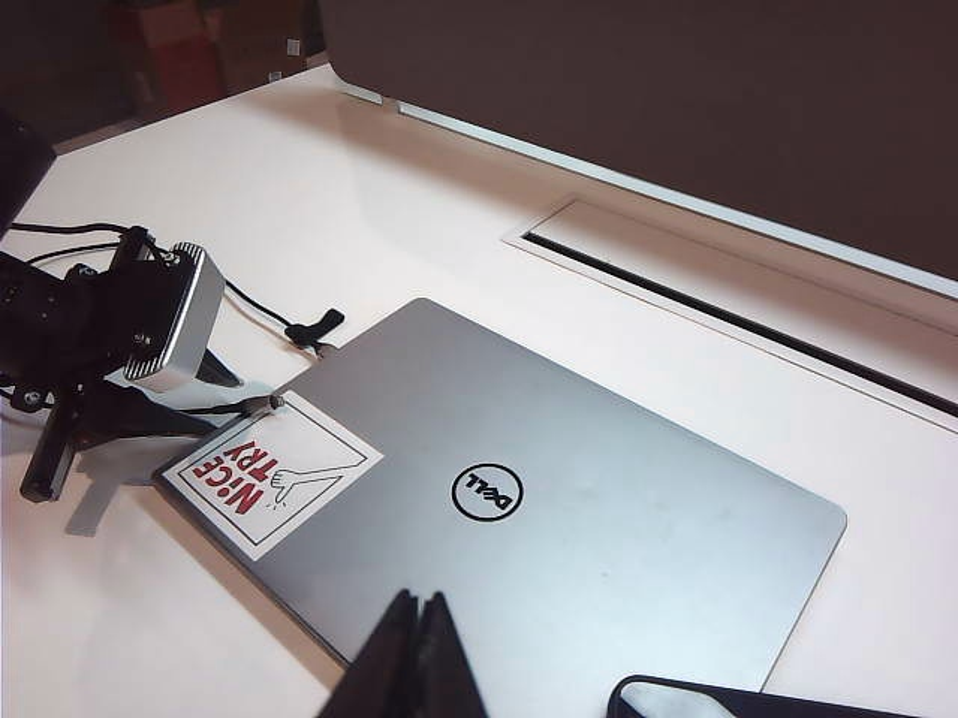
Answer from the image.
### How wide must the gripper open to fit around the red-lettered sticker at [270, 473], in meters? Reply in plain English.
Around 0.091m, I'd say.

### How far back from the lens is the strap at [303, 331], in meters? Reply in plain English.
Roughly 0.510m from the viewpoint.

